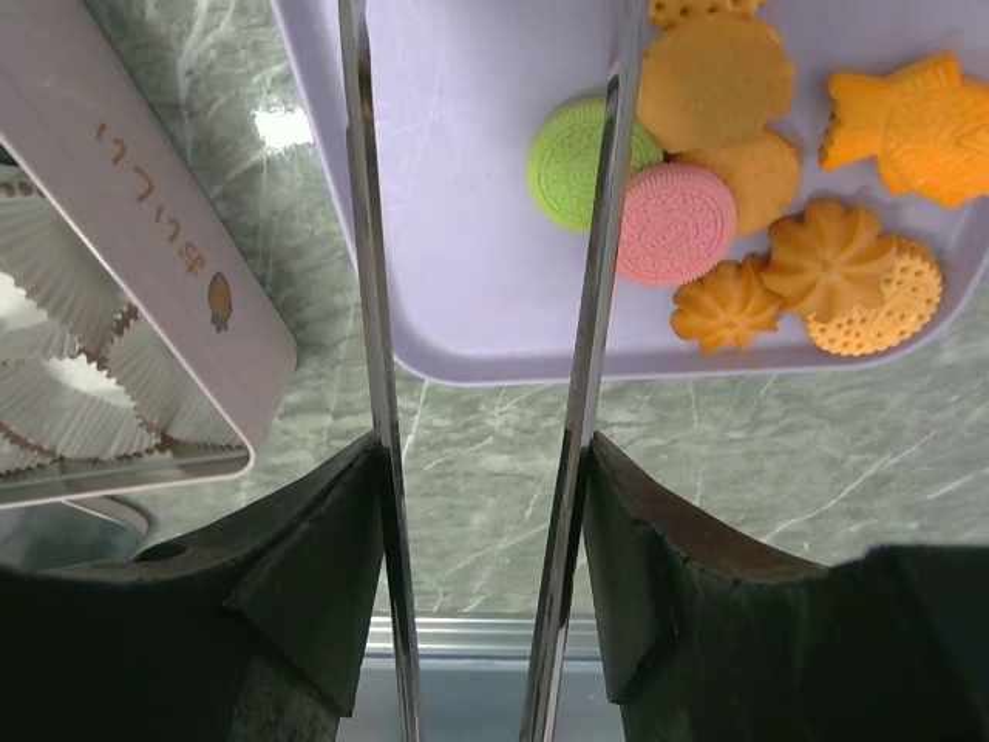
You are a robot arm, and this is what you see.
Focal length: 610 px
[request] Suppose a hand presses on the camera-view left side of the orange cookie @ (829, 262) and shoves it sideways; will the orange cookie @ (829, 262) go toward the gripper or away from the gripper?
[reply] away from the gripper
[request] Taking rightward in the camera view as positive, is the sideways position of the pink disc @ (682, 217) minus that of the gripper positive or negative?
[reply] positive
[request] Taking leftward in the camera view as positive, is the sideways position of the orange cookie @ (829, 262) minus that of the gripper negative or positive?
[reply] negative
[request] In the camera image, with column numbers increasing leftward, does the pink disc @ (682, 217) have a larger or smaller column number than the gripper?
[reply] smaller
